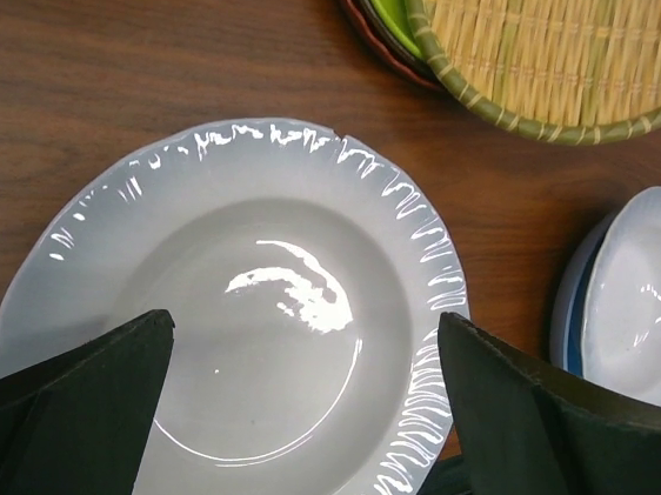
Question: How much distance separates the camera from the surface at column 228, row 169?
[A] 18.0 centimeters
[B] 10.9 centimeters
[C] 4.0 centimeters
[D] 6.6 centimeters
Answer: [A]

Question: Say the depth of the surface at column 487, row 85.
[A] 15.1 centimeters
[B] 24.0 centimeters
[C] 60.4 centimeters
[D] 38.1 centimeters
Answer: [B]

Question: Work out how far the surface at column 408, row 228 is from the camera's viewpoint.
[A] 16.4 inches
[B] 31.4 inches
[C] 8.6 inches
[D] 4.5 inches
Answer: [C]

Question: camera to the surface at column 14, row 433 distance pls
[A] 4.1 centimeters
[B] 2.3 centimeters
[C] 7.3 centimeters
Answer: [C]

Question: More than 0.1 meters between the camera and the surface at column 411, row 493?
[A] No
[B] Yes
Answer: [B]

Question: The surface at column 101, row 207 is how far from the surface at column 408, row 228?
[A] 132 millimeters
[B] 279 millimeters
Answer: [A]

